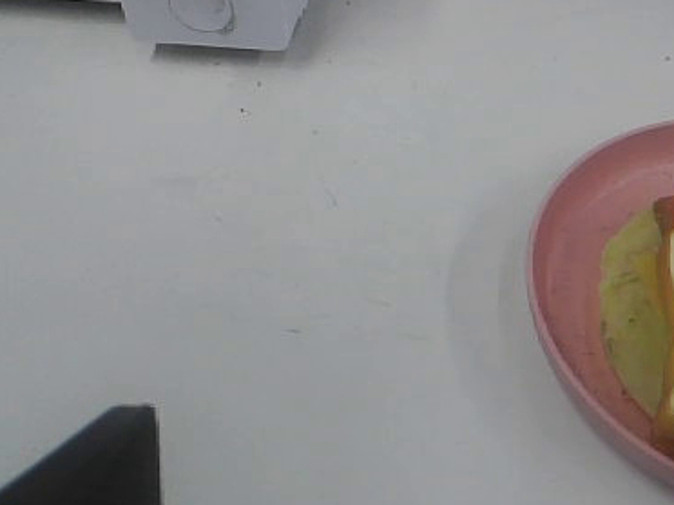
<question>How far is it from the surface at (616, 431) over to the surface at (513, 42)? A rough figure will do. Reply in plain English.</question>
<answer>The distance separating the surface at (616, 431) and the surface at (513, 42) is roughly 11 inches.</answer>
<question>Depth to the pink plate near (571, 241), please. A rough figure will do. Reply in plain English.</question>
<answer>The photo places the pink plate near (571, 241) at a depth of 17 inches.</answer>
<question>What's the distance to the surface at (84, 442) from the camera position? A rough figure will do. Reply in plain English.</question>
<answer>The surface at (84, 442) has a depth from the camera of 4 inches.</answer>
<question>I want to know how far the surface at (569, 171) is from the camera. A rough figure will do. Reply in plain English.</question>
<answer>The z-distance from the camera to the surface at (569, 171) is 17 inches.</answer>
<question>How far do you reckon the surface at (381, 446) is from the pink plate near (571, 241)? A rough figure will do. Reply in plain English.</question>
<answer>The estimated distance from the pink plate near (571, 241) to the surface at (381, 446) is 5 inches.</answer>
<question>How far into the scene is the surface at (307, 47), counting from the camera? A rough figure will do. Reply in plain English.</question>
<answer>The surface at (307, 47) lies at roughly 22 inches from the camera.</answer>
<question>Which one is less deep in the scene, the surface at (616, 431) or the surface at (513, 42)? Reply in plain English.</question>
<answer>When the surface at (616, 431) and the surface at (513, 42) are compared by distance to the camera, the closer is the surface at (616, 431).</answer>
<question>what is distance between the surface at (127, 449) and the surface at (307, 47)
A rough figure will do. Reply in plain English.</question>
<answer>The 3D distance between the surface at (127, 449) and the surface at (307, 47) comes to 18 inches.</answer>
